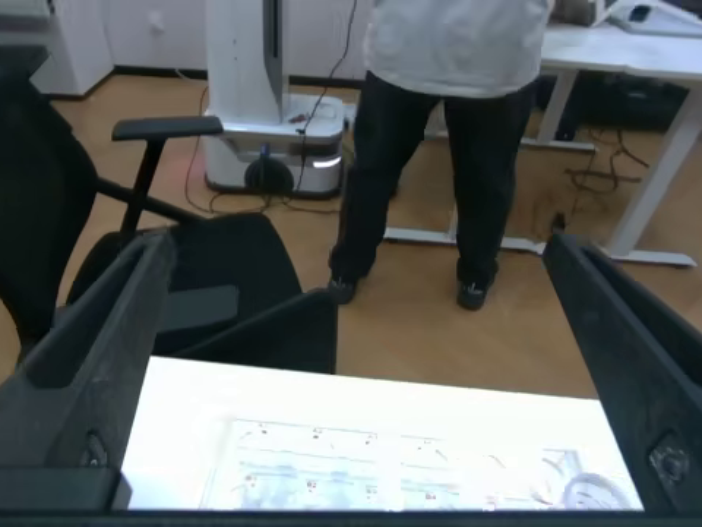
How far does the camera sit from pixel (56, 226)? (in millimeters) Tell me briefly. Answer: It's about 733 mm away.
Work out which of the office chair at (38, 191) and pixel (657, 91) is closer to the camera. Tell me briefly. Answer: The office chair at (38, 191).
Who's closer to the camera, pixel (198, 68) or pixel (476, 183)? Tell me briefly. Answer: Pixel (476, 183), it seems.
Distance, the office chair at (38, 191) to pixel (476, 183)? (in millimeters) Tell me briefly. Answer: Approximately 986 mm.
